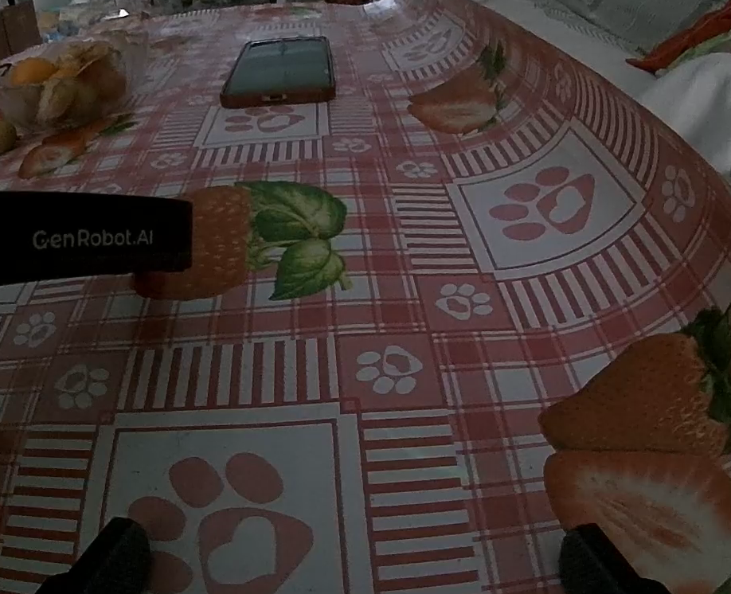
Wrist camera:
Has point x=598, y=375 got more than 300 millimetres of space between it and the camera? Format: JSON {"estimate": false}
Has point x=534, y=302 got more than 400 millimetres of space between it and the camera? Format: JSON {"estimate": false}
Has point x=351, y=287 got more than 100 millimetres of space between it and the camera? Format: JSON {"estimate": true}
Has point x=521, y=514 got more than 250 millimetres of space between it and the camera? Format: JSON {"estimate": false}
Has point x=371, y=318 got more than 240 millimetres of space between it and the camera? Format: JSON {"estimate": false}
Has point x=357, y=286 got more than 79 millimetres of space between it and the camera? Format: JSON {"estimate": true}
